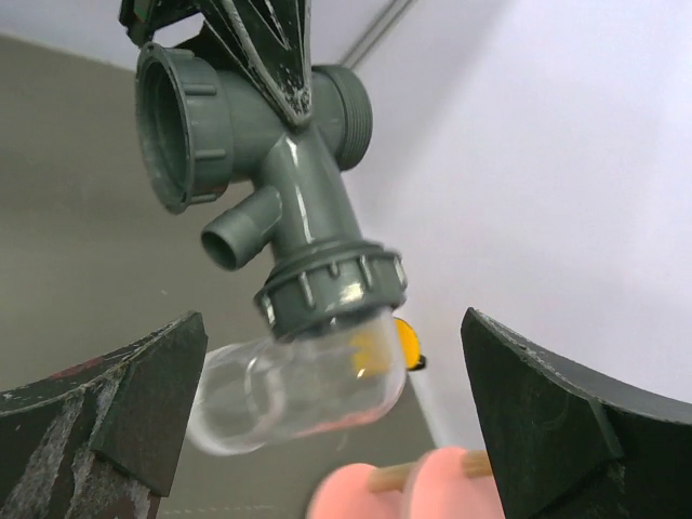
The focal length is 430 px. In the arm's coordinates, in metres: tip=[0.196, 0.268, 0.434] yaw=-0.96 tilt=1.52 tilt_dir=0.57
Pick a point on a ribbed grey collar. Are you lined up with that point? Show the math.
Ribbed grey collar: pixel (330, 290)
Where the gripper would land, going straight down: (268, 357)
Gap right in the image ≈ 0.003 m
Gap up in the image ≈ 0.018 m
Image right, in the arm's axes = (cos(yaw), sin(yaw)) = (cos(-0.96), sin(-0.96)) = (0.574, -0.819)
Image up, in the arm's axes = (-sin(yaw), cos(yaw)) = (0.819, 0.574)
Move = gap right × image right + gap up × image up = 0.003 × (0.574, -0.819) + 0.018 × (0.819, 0.574) = (0.016, 0.008) m
Target = tip + move = (0.196, 0.268) + (0.016, 0.008) = (0.212, 0.276) m
Distance to move = √(0.016² + 0.008²) = 0.018 m
Lined up (within 0.02 m)? 0.018 < 0.02, so yes
